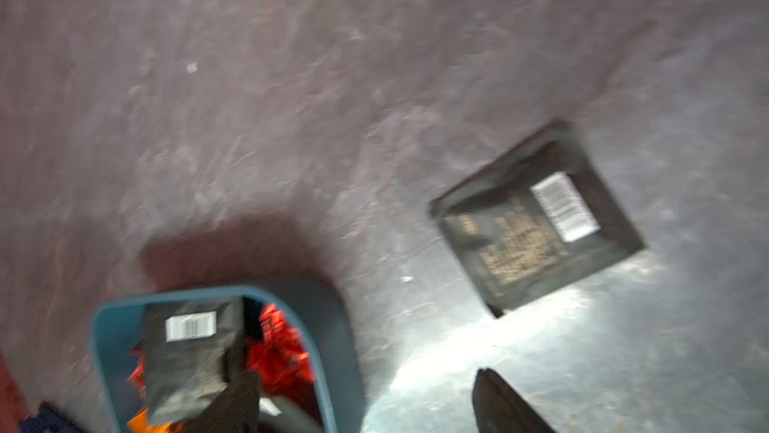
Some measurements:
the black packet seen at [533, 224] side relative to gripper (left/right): Right.
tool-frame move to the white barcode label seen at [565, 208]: 11.6 centimetres right, 2.0 centimetres up, 9.3 centimetres forward.
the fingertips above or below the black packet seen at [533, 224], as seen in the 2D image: Below.
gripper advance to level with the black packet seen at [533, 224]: 9.5 centimetres.
